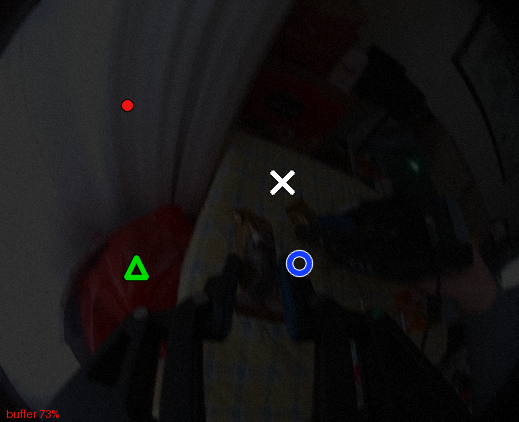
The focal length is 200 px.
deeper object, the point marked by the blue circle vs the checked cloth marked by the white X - the checked cloth marked by the white X
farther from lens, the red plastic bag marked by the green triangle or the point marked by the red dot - the red plastic bag marked by the green triangle
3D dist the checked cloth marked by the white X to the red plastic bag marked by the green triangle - 239 millimetres
